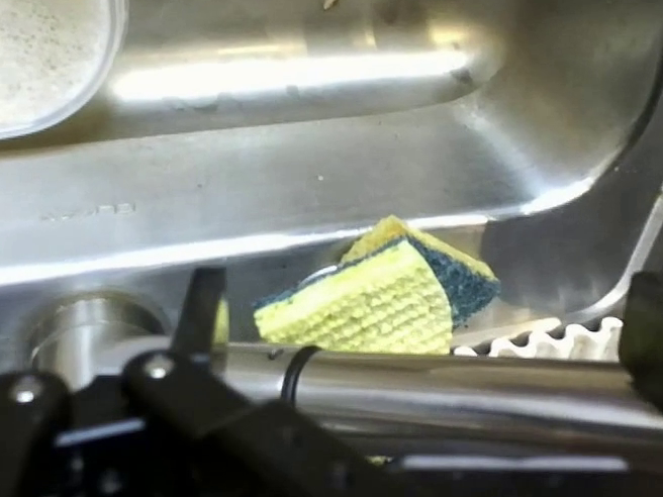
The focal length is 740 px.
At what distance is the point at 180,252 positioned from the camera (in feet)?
0.979

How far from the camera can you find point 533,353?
386 millimetres

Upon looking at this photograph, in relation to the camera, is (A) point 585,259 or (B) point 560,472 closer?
(B) point 560,472

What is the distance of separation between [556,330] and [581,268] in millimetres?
39

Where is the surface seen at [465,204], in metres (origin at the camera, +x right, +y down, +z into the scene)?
(0.060, -0.020, 0.336)

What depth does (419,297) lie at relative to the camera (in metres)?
0.284

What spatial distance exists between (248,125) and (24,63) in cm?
11.2

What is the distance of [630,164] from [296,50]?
17.4 centimetres

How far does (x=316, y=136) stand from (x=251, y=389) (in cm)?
17.9

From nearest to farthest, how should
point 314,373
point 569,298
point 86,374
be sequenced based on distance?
point 314,373
point 86,374
point 569,298

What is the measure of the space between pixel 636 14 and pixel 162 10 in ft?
0.721

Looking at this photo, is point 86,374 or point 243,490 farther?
point 86,374

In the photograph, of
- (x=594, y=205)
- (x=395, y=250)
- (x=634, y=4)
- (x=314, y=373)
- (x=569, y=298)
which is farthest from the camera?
(x=569, y=298)

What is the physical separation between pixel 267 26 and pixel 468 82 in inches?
4.43

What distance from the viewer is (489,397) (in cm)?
17.9

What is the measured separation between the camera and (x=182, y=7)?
1.203 ft

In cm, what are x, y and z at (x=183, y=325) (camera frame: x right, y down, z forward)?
(-2.6, 1.4, 12.9)

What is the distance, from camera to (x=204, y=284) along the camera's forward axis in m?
0.144

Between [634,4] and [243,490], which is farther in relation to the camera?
[634,4]

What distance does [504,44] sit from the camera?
15.68 inches

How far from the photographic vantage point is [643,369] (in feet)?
0.516

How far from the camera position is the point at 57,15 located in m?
0.305

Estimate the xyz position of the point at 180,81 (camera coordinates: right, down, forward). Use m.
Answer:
(-0.078, -0.086, 0.374)
